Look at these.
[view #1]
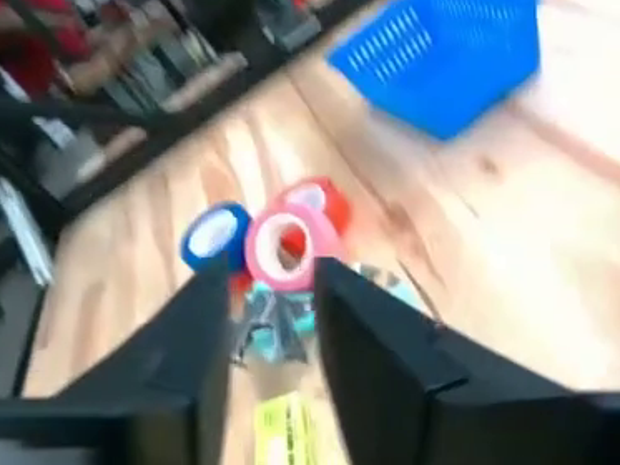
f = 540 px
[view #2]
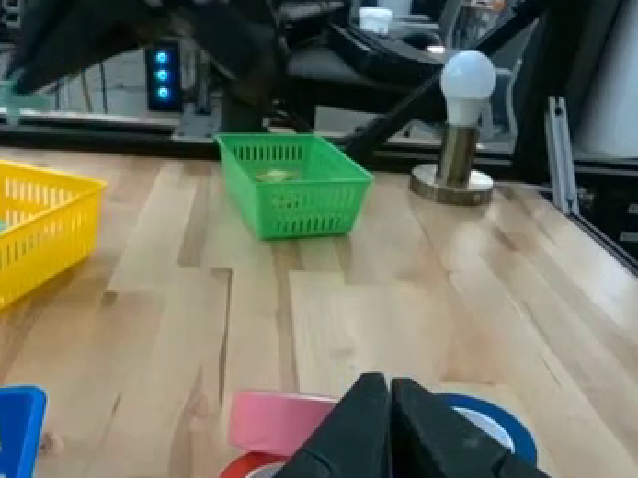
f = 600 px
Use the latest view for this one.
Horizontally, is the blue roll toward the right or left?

right

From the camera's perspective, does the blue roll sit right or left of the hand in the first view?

left

